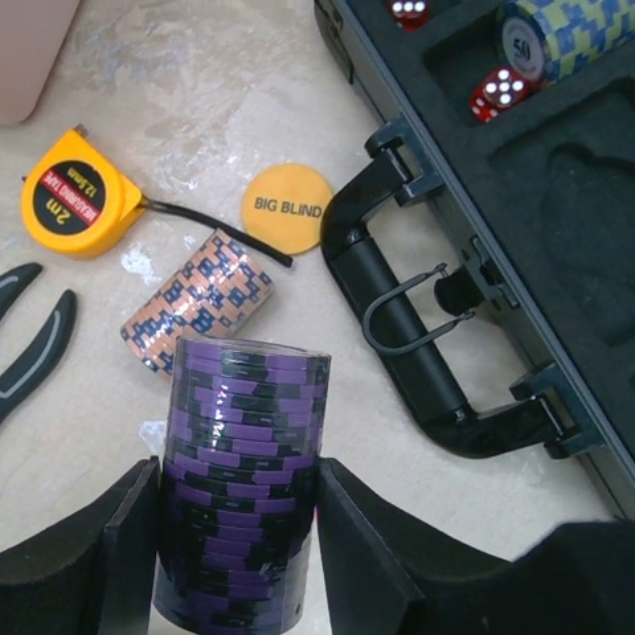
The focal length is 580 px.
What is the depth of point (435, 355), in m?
0.261
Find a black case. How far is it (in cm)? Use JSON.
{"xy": [614, 199], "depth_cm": 24.6}
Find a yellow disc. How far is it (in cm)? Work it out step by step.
Pixel: (286, 199)
Edges: (273, 246), (297, 164)
Span in pixels = sqrt((297 - 273)^2 + (246 - 164)^2) = 85 px
True span ≈ 4.4 cm
Distance from the camera = focal length * true span / span in pixels = 580 * 4.4 / 85 = 30.0 cm
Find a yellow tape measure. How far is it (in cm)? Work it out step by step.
Pixel: (80, 201)
Edges: (39, 164), (116, 241)
Span in pixels = sqrt((116 - 39)^2 + (241 - 164)^2) = 109 px
True span ≈ 5.8 cm
Distance from the camera = focal length * true span / span in pixels = 580 * 5.8 / 109 = 30.9 cm
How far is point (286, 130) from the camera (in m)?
0.305
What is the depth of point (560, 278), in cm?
23.8
